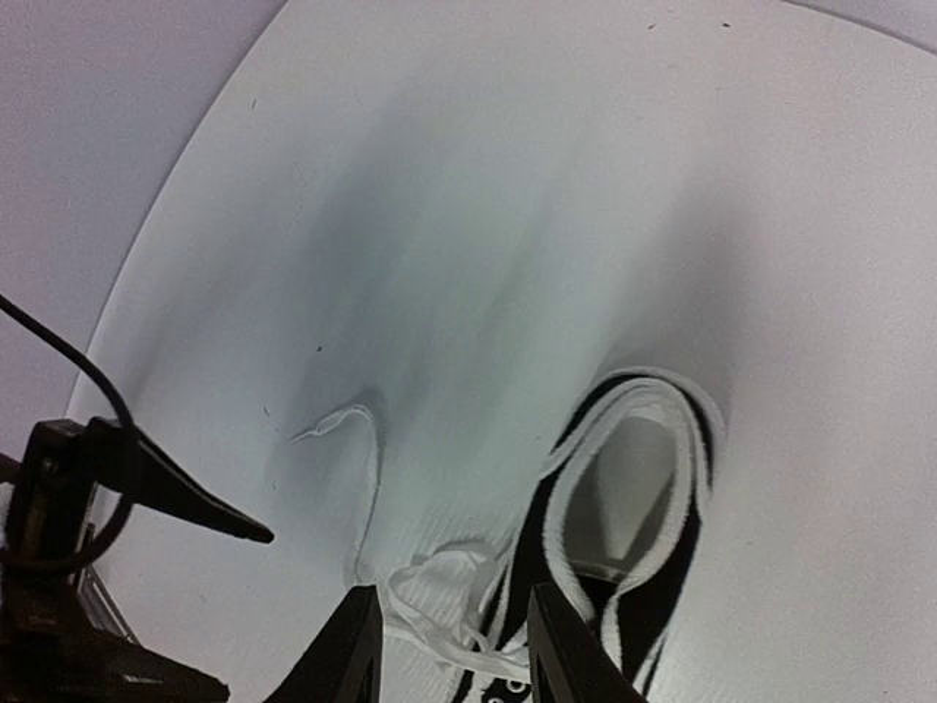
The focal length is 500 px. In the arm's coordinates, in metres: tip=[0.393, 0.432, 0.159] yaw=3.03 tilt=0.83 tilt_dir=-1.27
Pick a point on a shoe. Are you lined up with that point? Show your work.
Shoe: pixel (609, 530)
Where the gripper would land if lowered vertically: (555, 555)
Offset right in the picture ≈ 0.016 m
Offset up in the picture ≈ 0.006 m
Picture right, in the arm's axes = (cos(yaw), sin(yaw)) = (cos(3.03), sin(3.03)) = (-0.994, 0.111)
Picture up, in the arm's axes = (-sin(yaw), cos(yaw)) = (-0.111, -0.994)
Move = offset right × picture right + offset up × picture up = 0.016 × (-0.994, 0.111) + 0.006 × (-0.111, -0.994) = (-0.017, -0.004) m
Goal = tip + move = (0.393, 0.432) + (-0.017, -0.004) = (0.376, 0.428) m
Distance to move = √((-0.017)² + (-0.004)²) = 0.017 m
Lined up (within 0.02 m)? 0.017 < 0.02, so yes
